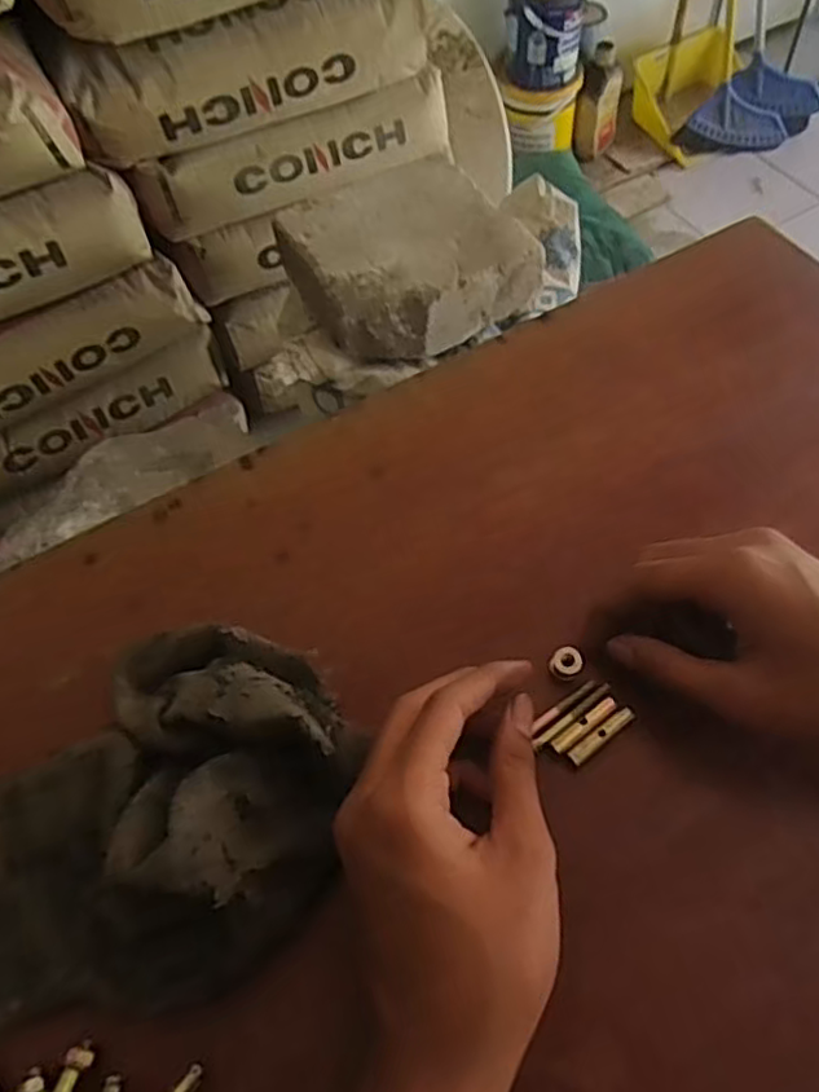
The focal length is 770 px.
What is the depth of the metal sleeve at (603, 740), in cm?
34.7
